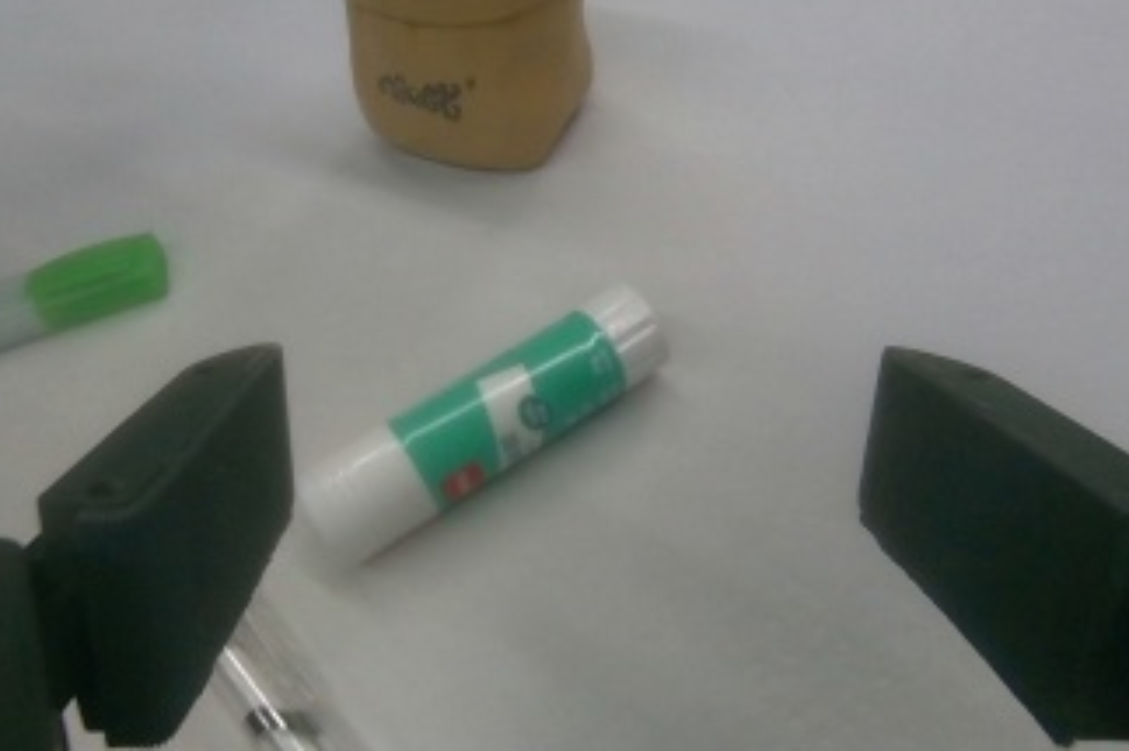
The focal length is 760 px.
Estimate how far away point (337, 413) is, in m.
0.216
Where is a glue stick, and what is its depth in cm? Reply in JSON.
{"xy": [428, 459], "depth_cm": 17.6}
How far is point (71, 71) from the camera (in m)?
0.360
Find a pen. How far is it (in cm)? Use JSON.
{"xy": [106, 277], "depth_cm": 24.8}
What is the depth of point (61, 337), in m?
0.251
